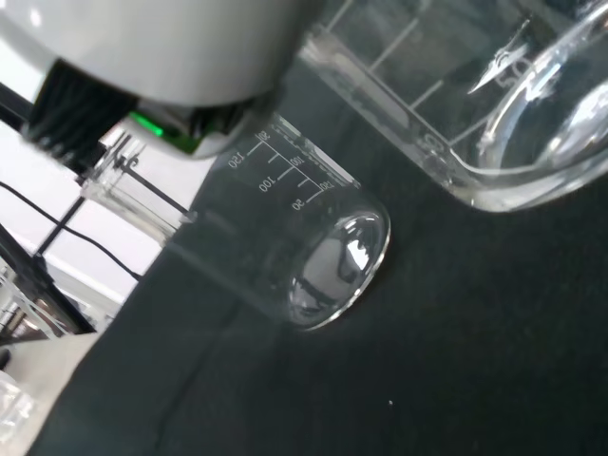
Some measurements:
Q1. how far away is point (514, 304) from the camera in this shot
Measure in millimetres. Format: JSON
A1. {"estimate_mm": 148}

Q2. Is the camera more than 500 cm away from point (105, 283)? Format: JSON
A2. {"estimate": false}

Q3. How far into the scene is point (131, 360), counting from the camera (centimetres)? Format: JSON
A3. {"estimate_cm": 37.4}

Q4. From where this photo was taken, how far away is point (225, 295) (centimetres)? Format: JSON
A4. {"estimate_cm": 31.5}

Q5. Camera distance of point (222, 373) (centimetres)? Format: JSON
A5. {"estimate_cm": 25.7}

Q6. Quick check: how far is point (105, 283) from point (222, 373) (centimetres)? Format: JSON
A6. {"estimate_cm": 188.6}

